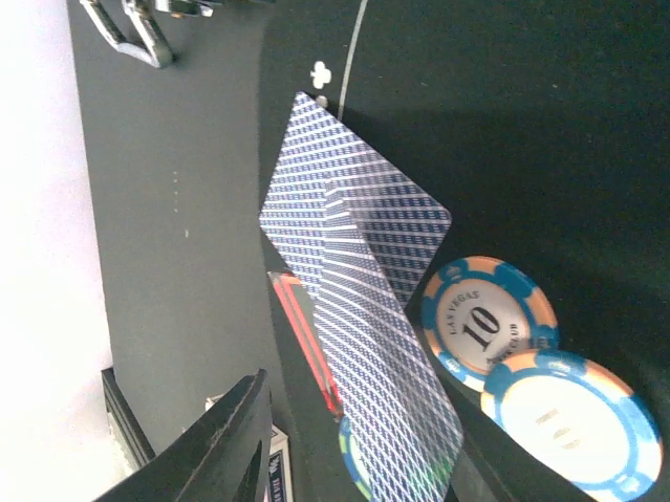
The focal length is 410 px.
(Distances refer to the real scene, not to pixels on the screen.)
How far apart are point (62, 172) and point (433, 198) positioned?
543 mm

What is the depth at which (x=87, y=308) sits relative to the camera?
0.589 metres

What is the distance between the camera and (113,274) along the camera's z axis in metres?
0.461

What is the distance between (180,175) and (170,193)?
2.7 centimetres

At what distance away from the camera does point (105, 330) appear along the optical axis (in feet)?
2.032

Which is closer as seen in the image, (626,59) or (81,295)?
(626,59)

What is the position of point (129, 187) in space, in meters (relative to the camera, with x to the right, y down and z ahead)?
(-0.179, -0.056, 0.354)

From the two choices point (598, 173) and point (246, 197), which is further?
point (246, 197)

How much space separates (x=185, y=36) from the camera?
22.6 cm

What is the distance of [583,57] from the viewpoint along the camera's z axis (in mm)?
88

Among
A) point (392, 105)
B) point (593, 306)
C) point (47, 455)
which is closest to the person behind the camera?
point (593, 306)

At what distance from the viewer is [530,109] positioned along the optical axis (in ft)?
0.321

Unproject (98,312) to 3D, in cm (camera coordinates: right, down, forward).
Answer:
(-35.2, 9.2, 60.2)

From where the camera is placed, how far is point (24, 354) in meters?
0.555

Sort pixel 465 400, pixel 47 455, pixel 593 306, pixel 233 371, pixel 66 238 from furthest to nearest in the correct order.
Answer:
1. pixel 47 455
2. pixel 66 238
3. pixel 233 371
4. pixel 593 306
5. pixel 465 400

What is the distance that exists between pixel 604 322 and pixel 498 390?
0.032 metres

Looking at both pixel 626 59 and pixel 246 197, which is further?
pixel 246 197

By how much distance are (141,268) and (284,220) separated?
25.8 centimetres

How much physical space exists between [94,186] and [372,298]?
45.3cm

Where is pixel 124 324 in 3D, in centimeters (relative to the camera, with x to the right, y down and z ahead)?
(-24.2, 8.4, 46.5)

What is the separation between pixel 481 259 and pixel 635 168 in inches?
1.57

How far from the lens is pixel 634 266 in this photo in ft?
0.288

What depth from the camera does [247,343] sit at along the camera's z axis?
0.235m
